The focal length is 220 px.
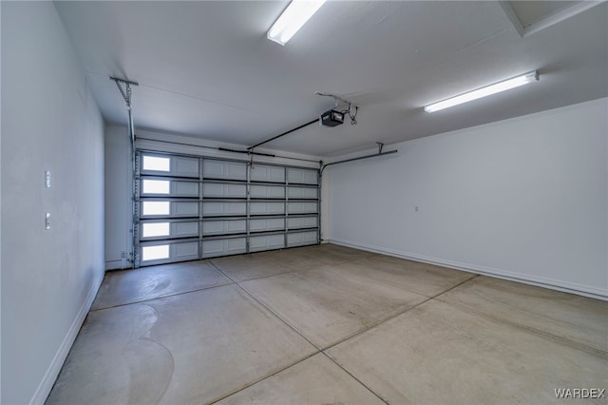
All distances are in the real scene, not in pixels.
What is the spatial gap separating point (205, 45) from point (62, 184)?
5.70 feet

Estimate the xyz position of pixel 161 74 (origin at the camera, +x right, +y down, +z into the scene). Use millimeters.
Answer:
(-1631, -1467, 2572)

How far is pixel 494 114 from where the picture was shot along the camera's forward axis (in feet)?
12.4

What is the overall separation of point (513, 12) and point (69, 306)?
448cm

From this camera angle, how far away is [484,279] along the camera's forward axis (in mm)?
3982

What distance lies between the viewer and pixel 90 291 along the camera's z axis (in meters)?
2.84

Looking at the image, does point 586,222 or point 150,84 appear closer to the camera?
point 150,84

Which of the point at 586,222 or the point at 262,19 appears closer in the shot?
the point at 262,19

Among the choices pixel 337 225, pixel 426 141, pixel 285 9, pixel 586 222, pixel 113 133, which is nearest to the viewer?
pixel 285 9

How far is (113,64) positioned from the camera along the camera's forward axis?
7.81ft

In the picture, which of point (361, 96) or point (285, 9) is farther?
point (361, 96)

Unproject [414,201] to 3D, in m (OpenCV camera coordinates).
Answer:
(2.63, -0.03, 5.33)

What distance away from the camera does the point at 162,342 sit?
2.12 metres

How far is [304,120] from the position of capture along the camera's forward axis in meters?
4.03

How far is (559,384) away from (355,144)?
4.97 metres

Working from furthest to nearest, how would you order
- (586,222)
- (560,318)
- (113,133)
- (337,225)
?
(337,225), (113,133), (586,222), (560,318)

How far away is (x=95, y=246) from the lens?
320 cm

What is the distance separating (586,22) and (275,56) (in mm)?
2599

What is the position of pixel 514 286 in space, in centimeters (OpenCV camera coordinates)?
(345, 138, 368)

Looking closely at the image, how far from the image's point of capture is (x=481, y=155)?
4.32m

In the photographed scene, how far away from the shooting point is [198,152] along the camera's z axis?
525 centimetres

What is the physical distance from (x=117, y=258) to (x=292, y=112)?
4.30 meters

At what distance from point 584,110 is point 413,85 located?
111 inches
